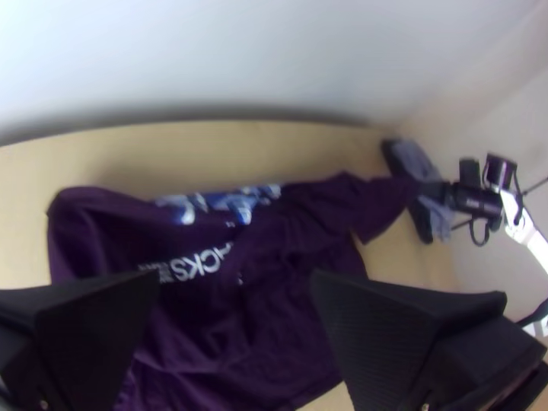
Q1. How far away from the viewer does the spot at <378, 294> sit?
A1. 6.7 cm

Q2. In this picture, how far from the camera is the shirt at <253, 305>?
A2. 34.5 cm

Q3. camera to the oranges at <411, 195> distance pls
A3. Not in this picture

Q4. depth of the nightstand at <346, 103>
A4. Not in this picture

